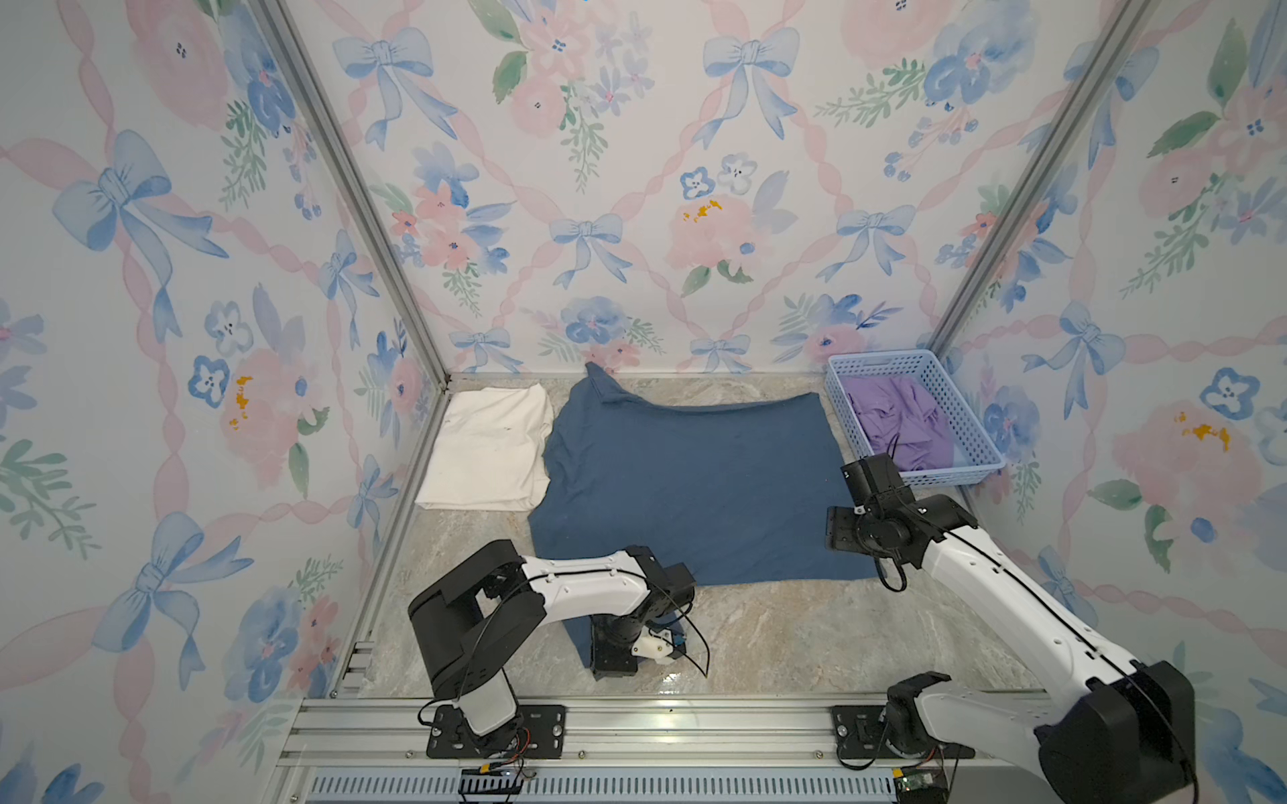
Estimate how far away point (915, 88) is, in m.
0.795
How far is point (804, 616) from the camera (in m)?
0.874
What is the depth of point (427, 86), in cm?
79.0
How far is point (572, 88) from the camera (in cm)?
79.9
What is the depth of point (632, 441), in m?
1.119
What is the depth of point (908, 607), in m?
0.886
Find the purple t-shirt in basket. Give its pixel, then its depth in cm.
(893, 412), 113.1 cm
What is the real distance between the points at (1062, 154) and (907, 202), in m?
0.231
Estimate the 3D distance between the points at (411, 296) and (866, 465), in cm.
96.5
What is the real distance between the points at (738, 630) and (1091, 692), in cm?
51.5
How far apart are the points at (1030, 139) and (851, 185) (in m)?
0.288
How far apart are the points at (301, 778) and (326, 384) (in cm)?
59.5
